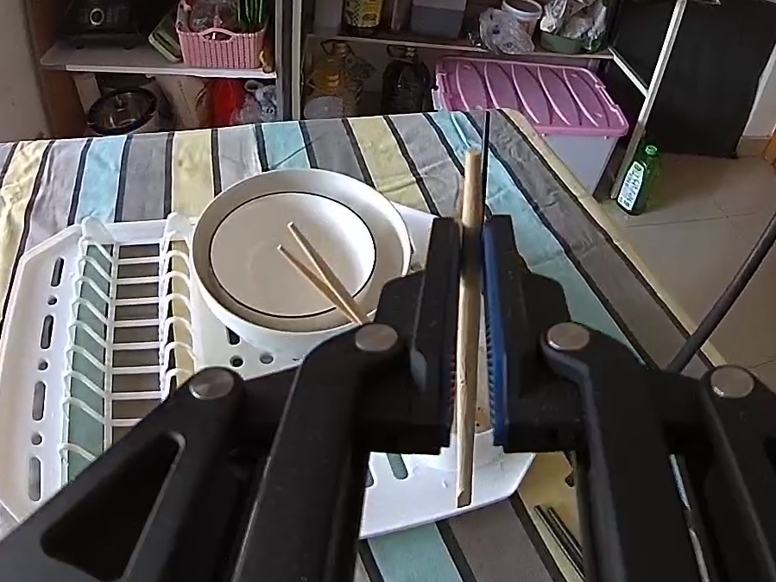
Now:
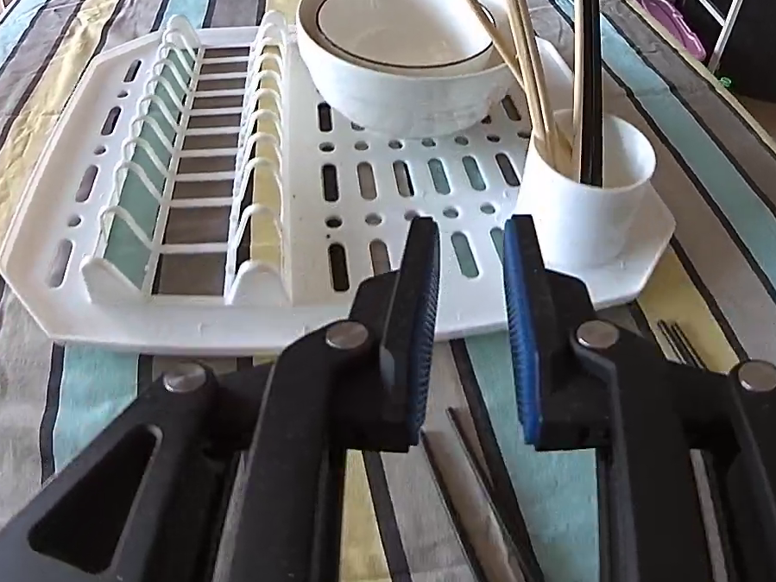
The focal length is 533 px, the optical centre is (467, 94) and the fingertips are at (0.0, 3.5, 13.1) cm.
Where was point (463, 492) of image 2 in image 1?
out of view
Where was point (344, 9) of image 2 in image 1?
[234, 234]
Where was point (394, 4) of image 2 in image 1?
[281, 221]
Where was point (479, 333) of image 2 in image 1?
[379, 535]
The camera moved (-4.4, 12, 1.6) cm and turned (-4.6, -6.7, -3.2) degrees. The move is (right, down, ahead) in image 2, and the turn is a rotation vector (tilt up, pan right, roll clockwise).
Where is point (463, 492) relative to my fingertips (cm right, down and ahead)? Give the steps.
In image 1: out of view, so can't triangulate
Depth by eye ~ 17.7 cm
Right of the camera ~ -0.2 cm
Down from the camera ~ 16.6 cm
From the fingertips = (right, down, depth) - fingertips = (-0.2, 16.6, 17.7) - (0.0, 3.5, 13.1) = (-0.2, 13.1, 4.6) cm
Between the fingers? no
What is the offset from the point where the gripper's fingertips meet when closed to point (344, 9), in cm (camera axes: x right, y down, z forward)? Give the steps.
In image 1: (234, 234)
Lens distortion: too large to triangulate
Depth by eye ~ 35.2 cm
Right of the camera ~ -8.3 cm
Down from the camera ~ -5.8 cm
From the fingertips = (right, down, depth) - fingertips = (-8.3, -5.8, 35.2) - (0.0, 3.5, 13.1) = (-8.3, -9.3, 22.1) cm
Between the fingers? no
